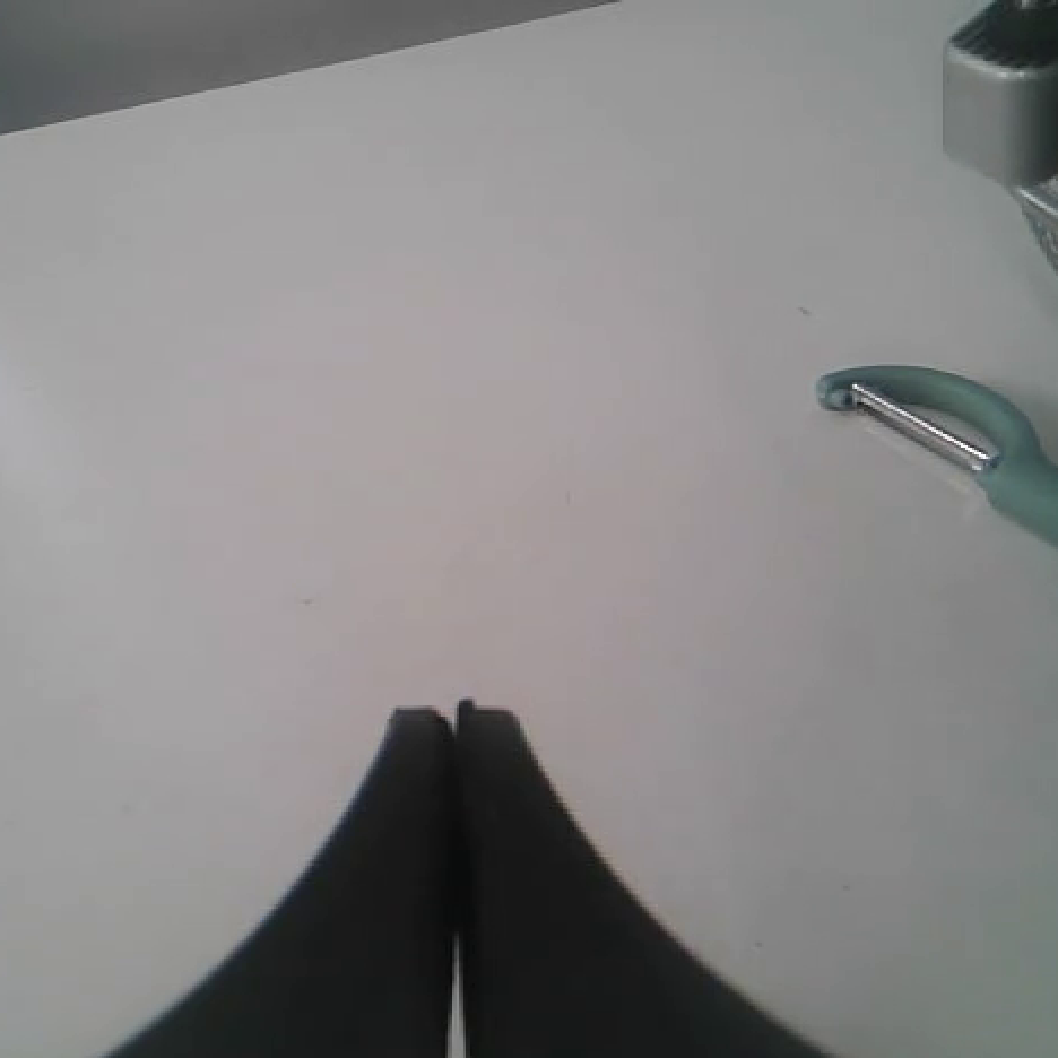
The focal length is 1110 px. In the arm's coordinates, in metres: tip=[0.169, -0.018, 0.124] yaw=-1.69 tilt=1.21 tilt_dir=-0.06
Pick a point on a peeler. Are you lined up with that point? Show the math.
Peeler: at (950, 432)
Going straight down, the gripper lands: below the image
Gap right in the image ≈ 0.135 m
Gap up in the image ≈ 0.199 m
Image right, in the arm's axes = (cos(yaw), sin(yaw)) = (cos(-1.69), sin(-1.69)) = (-0.119, -0.993)
Image up, in the arm's axes = (-sin(yaw), cos(yaw)) = (0.993, -0.119)
Move = gap right × image right + gap up × image up = 0.135 × (-0.119, -0.993) + 0.199 × (0.993, -0.119) = (0.182, -0.158) m
New position = tip + move = (0.169, -0.018) + (0.182, -0.158) = (0.351, -0.176) m
Distance to move = √(0.182² + (-0.158)²) = 0.241 m
Lined up (within 0.02 m)? 0.241 ≥ 0.02, so no
